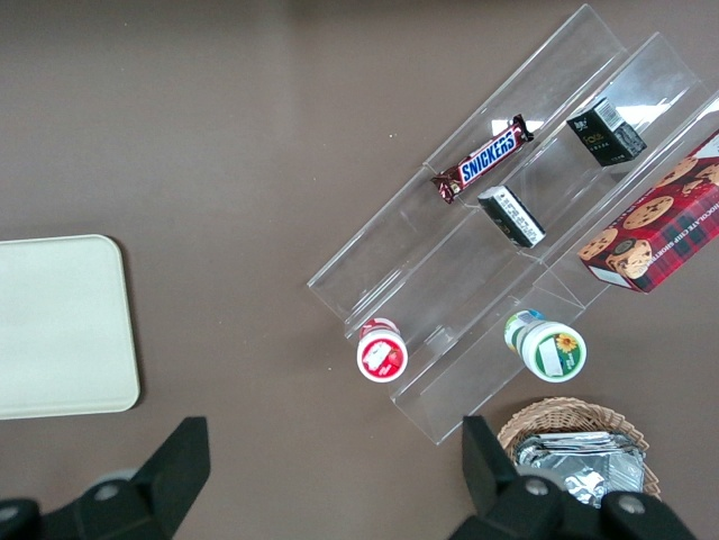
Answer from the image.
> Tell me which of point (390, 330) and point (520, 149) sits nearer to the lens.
point (390, 330)
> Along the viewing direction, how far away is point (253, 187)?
around 23.7 in
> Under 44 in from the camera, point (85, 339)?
yes
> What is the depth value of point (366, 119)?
around 23.3 in
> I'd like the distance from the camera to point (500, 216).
around 18.6 in
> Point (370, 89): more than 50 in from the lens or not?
no
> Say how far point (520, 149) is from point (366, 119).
around 7.9 in
